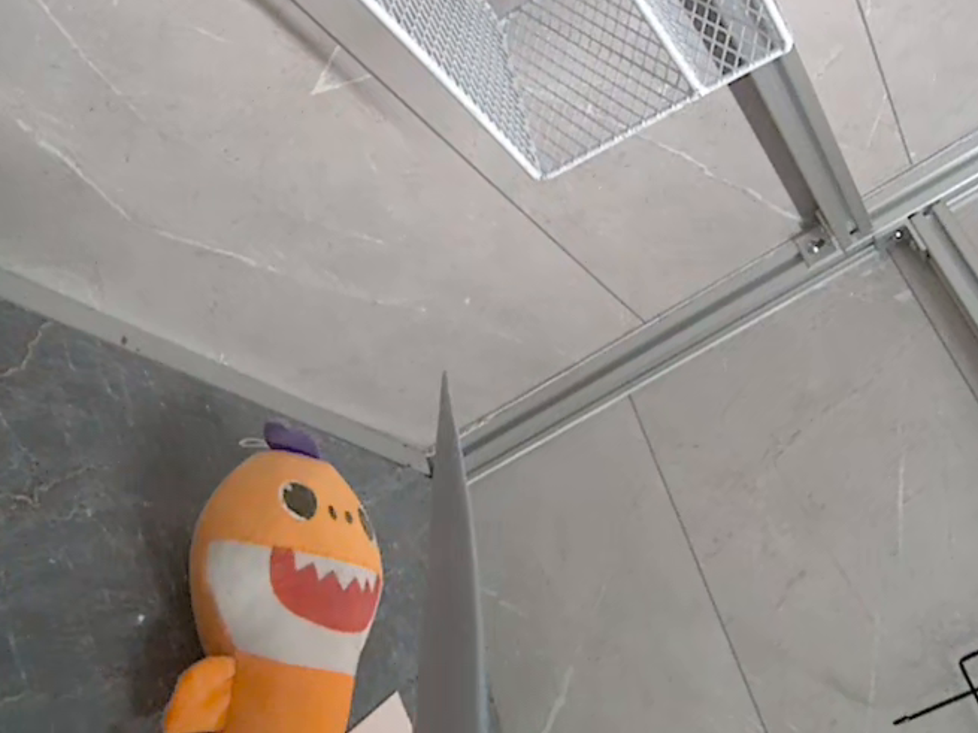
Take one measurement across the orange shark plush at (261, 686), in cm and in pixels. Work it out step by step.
Real size ≈ 8.5 cm
Opposite edges: (186, 671), (350, 705)
Size in the image = sqrt((350 - 186)^2 + (705 - 671)^2) = 167 px
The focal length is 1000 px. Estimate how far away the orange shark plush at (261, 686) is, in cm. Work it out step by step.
Depth = focal length * real size / size in the image = 1000 * 8.5 / 167 = 50.9 cm
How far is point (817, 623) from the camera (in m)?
0.784
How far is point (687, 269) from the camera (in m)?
0.846
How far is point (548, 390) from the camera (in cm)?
93.5
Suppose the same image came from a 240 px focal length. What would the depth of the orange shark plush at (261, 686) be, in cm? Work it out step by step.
Depth = focal length * real size / size in the image = 240 * 8.5 / 167 = 12.2 cm
